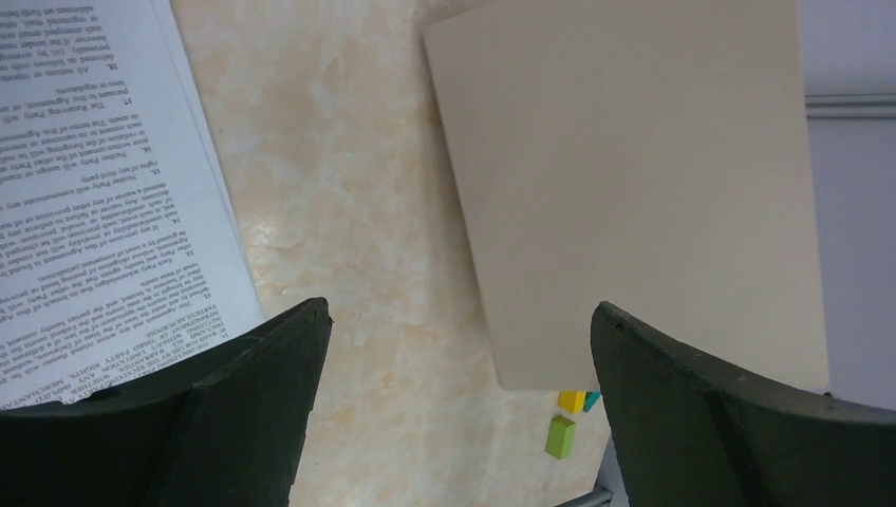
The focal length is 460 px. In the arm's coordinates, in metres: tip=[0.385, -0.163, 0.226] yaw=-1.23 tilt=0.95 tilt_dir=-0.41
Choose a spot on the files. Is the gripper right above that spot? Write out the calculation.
Files: at (96, 189)
Going straight down, the gripper lands at: (236, 230)
Error right in the image ≈ -0.070 m
Error up in the image ≈ 0.031 m
Image right, in the arm's axes = (cos(yaw), sin(yaw)) = (cos(-1.23), sin(-1.23)) = (0.334, -0.942)
Image up, in the arm's axes = (-sin(yaw), cos(yaw)) = (0.942, 0.334)
Move = error right · image right + error up · image up = -0.070 · (0.334, -0.942) + 0.031 · (0.942, 0.334) = (0.006, 0.076) m
Target = tip + move = (0.385, -0.163) + (0.006, 0.076) = (0.391, -0.087) m
Distance to move = √(0.006² + 0.076²) = 0.076 m
Lined up (within 0.02 m)? 0.076 ≥ 0.02, so no
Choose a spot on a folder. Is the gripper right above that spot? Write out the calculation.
Folder: at (624, 180)
Going straight down, the gripper lands at: (236, 230)
Error right in the image ≈ 0.207 m
Error up in the image ≈ 0.031 m
Image right, in the arm's axes = (cos(yaw), sin(yaw)) = (cos(-1.23), sin(-1.23)) = (0.334, -0.942)
Image up, in the arm's axes = (-sin(yaw), cos(yaw)) = (0.942, 0.334)
Move = error right · image right + error up · image up = 0.207 · (0.334, -0.942) + 0.031 · (0.942, 0.334) = (0.098, -0.185) m
Target = tip + move = (0.385, -0.163) + (0.098, -0.185) = (0.483, -0.348) m
Distance to move = √(0.098² + (-0.185)²) = 0.209 m
Lined up (within 0.02 m)? 0.209 ≥ 0.02, so no
